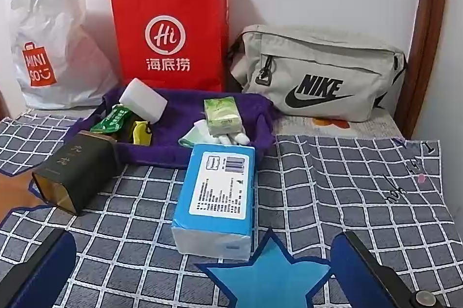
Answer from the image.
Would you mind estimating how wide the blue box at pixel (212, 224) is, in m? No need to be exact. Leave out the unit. 0.09
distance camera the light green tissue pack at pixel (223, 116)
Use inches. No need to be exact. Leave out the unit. 19
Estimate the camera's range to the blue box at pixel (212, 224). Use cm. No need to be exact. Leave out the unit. 32
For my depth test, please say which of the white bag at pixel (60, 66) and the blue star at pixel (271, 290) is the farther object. white bag
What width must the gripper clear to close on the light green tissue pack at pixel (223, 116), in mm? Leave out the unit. 55
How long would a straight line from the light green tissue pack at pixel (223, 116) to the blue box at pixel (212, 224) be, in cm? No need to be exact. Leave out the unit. 22
